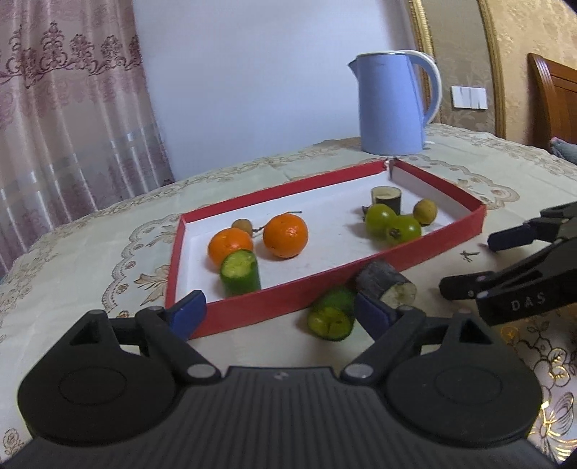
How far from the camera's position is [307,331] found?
0.185m

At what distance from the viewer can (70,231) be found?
0.492 m

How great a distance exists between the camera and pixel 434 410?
4.1 cm

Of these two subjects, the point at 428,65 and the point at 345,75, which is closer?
the point at 428,65

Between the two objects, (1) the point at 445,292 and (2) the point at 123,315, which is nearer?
(1) the point at 445,292

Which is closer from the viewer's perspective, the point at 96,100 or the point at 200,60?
the point at 96,100

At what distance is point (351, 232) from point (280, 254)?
0.281 feet

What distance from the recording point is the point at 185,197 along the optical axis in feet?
1.662

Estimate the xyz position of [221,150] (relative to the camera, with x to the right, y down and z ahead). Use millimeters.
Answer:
(-285, -380, 1241)

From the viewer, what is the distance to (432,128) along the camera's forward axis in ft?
2.440

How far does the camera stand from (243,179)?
0.542 m

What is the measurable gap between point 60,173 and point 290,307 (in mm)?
1003

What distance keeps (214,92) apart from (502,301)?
127.8 cm

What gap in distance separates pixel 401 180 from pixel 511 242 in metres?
0.205

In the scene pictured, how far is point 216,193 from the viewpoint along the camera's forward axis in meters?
0.496

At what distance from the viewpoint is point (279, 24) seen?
0.906m

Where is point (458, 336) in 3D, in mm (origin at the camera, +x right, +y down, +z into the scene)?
(56, 34, 65)
